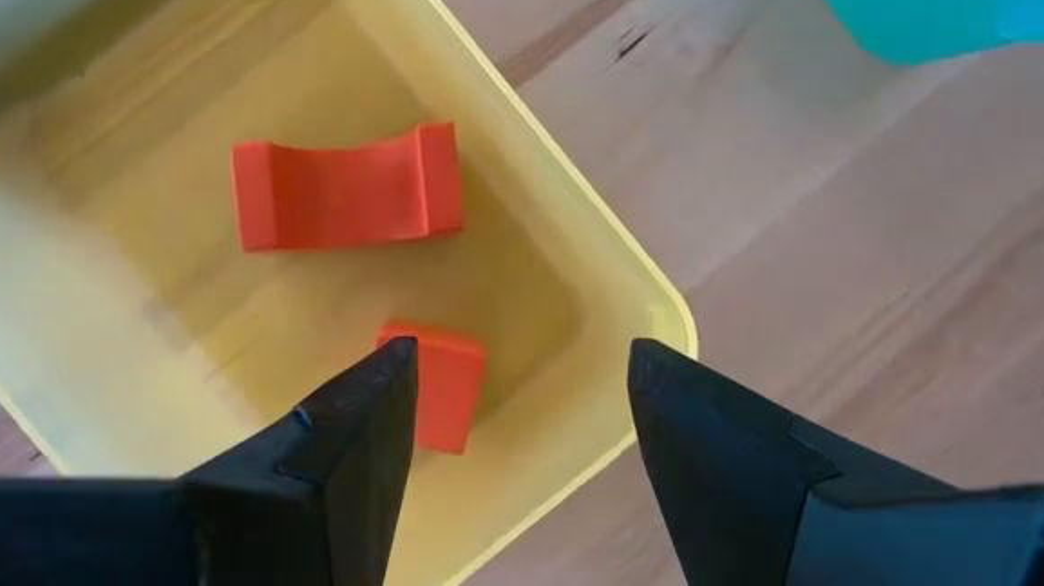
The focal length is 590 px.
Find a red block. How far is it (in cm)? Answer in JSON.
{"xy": [373, 194], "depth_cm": 16.5}
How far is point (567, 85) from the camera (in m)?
0.192
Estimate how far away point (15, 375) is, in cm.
13.1
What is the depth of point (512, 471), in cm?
19.2
